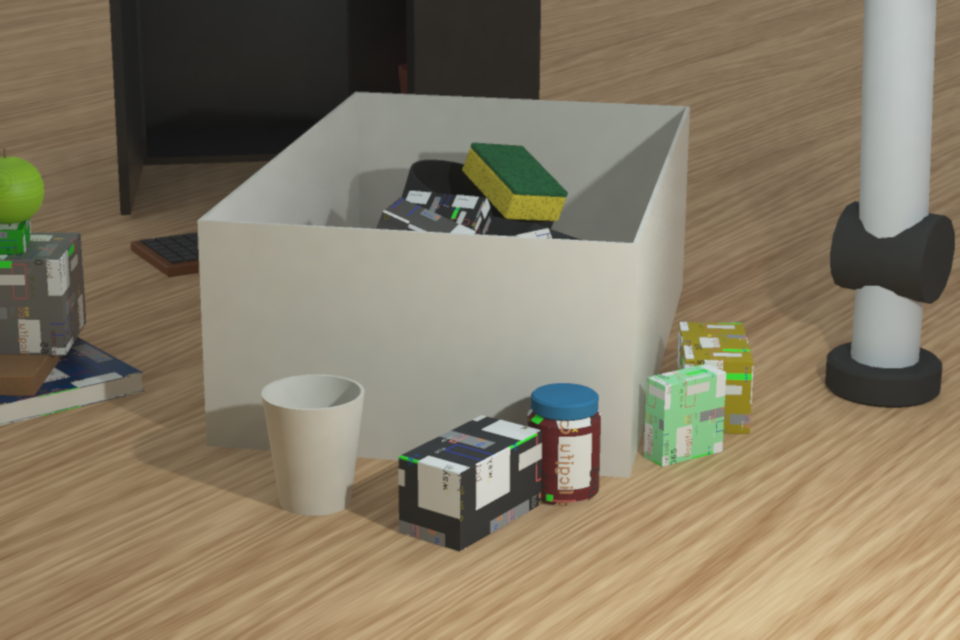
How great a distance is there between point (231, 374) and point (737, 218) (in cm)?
102.6

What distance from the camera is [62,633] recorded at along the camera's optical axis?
4.774 feet

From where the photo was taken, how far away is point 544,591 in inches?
60.17

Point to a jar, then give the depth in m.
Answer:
[567,442], 1.664 m

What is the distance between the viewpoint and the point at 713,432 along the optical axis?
1.798 meters

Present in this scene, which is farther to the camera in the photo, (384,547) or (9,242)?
(9,242)

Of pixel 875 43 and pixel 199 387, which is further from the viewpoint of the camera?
pixel 199 387

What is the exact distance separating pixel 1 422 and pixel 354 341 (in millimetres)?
374

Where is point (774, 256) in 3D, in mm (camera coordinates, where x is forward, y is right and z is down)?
(2440, 373, -80)

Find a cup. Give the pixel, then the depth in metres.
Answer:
(314, 440), 1.634 metres

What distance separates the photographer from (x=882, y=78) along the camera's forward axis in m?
1.831

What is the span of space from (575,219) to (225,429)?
64.9 cm

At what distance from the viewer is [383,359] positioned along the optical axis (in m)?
1.758

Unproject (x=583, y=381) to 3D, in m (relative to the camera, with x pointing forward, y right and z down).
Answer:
(1.730, 0.093, 0.055)

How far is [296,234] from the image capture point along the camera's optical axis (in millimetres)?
1736

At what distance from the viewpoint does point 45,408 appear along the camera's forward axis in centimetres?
189.2

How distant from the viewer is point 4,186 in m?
1.899

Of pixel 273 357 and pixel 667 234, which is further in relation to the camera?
pixel 667 234

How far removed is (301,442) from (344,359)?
0.149 meters
